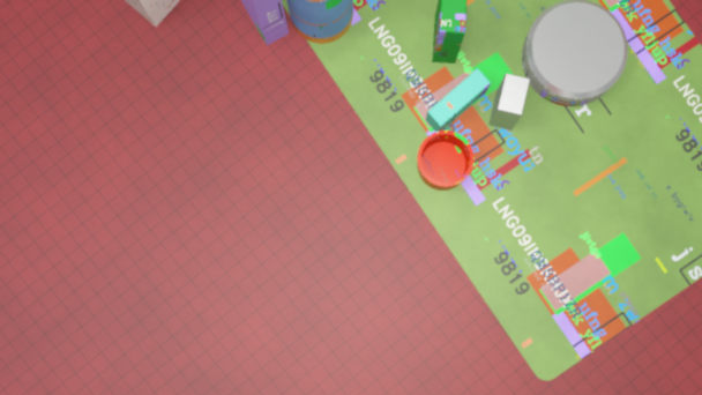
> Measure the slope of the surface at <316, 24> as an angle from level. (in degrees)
~90°
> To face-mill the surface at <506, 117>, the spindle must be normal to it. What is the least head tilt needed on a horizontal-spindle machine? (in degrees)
~1°
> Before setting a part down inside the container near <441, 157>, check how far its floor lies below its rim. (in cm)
~2.5 centimetres
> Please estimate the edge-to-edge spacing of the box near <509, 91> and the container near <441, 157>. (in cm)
~3.0 centimetres
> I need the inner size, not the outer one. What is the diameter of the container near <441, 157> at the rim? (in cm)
~4.1 centimetres
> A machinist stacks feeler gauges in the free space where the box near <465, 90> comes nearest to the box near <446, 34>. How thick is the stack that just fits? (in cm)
~2.0 centimetres
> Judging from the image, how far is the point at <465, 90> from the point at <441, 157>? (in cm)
~6.0 centimetres
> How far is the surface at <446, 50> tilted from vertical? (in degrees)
~0°
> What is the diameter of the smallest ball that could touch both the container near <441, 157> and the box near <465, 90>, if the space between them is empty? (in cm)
~0.4 centimetres
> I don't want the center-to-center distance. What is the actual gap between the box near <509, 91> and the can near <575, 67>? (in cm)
~1.2 centimetres
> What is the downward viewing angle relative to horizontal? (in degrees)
~81°
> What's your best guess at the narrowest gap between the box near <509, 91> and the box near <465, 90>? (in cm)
~0.8 centimetres
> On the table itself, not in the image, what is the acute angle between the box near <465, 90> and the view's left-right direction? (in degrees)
~41°
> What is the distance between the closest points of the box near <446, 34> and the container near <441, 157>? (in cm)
~6.6 centimetres
